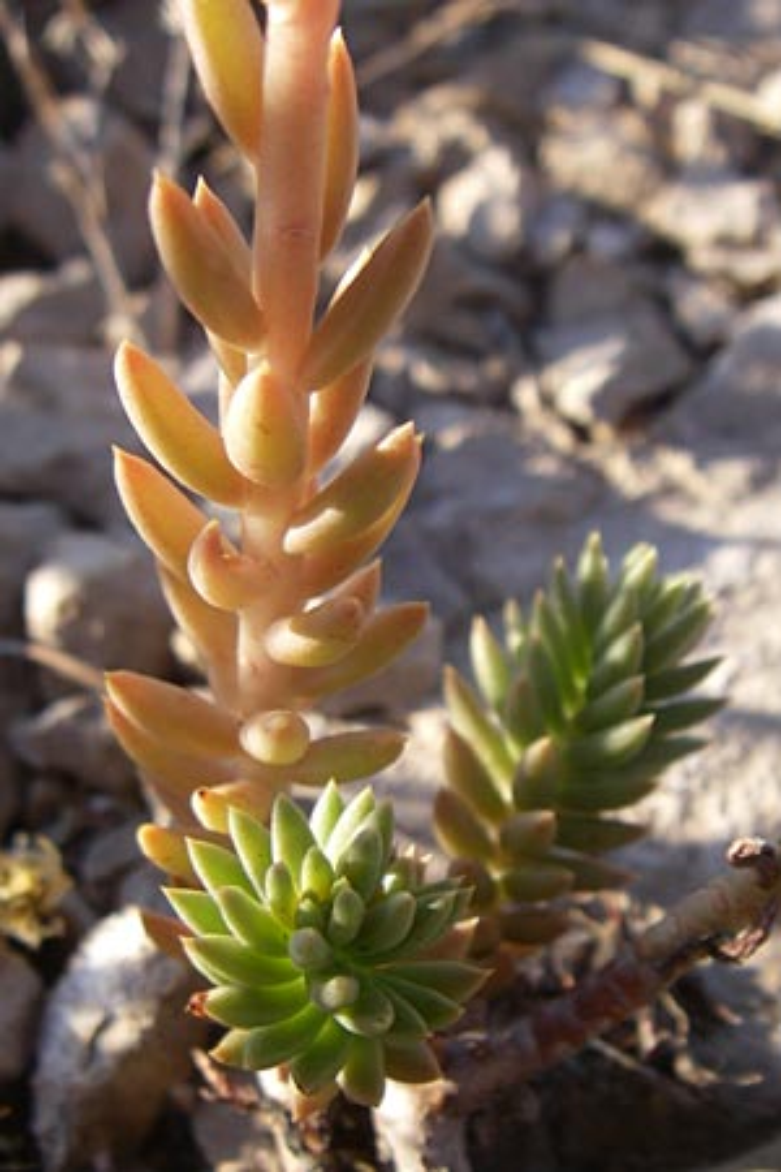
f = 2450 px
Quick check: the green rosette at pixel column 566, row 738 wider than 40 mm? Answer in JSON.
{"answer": false}

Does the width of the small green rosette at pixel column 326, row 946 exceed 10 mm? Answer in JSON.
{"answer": true}

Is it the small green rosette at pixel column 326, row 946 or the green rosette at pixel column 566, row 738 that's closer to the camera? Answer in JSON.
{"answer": "small green rosette"}

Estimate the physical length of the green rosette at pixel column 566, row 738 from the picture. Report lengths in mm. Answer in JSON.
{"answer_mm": 37}

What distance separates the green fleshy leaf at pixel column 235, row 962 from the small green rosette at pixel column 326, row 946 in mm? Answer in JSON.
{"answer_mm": 7}

